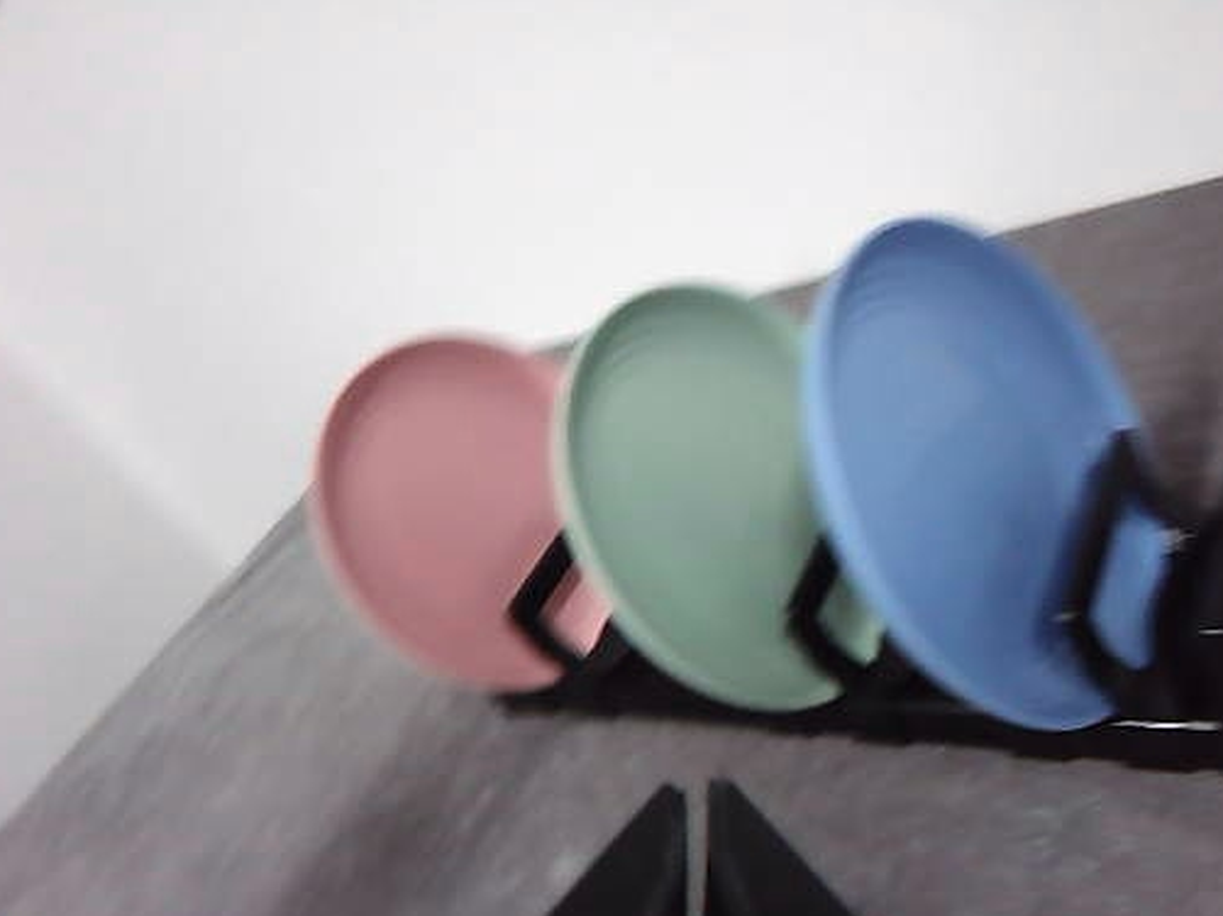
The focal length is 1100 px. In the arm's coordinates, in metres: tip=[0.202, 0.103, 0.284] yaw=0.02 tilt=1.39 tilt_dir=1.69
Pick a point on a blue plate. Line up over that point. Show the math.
Blue plate: at (967, 401)
Going straight down, the gripper lands: below the image
Error right in the image: about 0.049 m
Error up in the image: about 0.312 m
Image right, in the arm's axes = (cos(yaw), sin(yaw)) = (cos(0.02), sin(0.02)) = (1.000, 0.020)
Image up, in the arm's axes = (-sin(yaw), cos(yaw)) = (-0.020, 1.000)
Move = error right * image right + error up * image up = 0.049 * (1.000, 0.020) + 0.312 * (-0.020, 1.000) = (0.043, 0.313) m
New position = tip + move = (0.202, 0.103) + (0.043, 0.313) = (0.245, 0.416) m
Length of the move = sqrt(0.043^2 + 0.313^2) = 0.316 m
Lined up already (within 0.02 m)? 0.316 >= 0.02, so no
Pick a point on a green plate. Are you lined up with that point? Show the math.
Green plate: at (689, 523)
Going straight down, the gripper lands: below the image
Error right in the image: about -0.078 m
Error up in the image: about 0.322 m
Image right, in the arm's axes = (cos(yaw), sin(yaw)) = (cos(0.02), sin(0.02)) = (1.000, 0.020)
Image up, in the arm's axes = (-sin(yaw), cos(yaw)) = (-0.020, 1.000)
Move = error right * image right + error up * image up = -0.078 * (1.000, 0.020) + 0.322 * (-0.020, 1.000) = (-0.084, 0.320) m
New position = tip + move = (0.202, 0.103) + (-0.084, 0.320) = (0.118, 0.423) m
Length of the move = sqrt((-0.084)^2 + 0.320^2) = 0.331 m
Lined up (within 0.02 m)? 0.331 >= 0.02, so no
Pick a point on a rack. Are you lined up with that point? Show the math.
Rack: at (1194, 712)
Going straight down, the gripper lands: below the image
Error right in the image: about 0.073 m
Error up in the image: about 0.210 m
Image right, in the arm's axes = (cos(yaw), sin(yaw)) = (cos(0.02), sin(0.02)) = (1.000, 0.020)
Image up, in the arm's axes = (-sin(yaw), cos(yaw)) = (-0.020, 1.000)
Move = error right * image right + error up * image up = 0.073 * (1.000, 0.020) + 0.210 * (-0.020, 1.000) = (0.069, 0.211) m
New position = tip + move = (0.202, 0.103) + (0.069, 0.211) = (0.271, 0.314) m
Length of the move = sqrt(0.069^2 + 0.211^2) = 0.222 m
Lined up (within 0.02 m)? 0.222 >= 0.02, so no
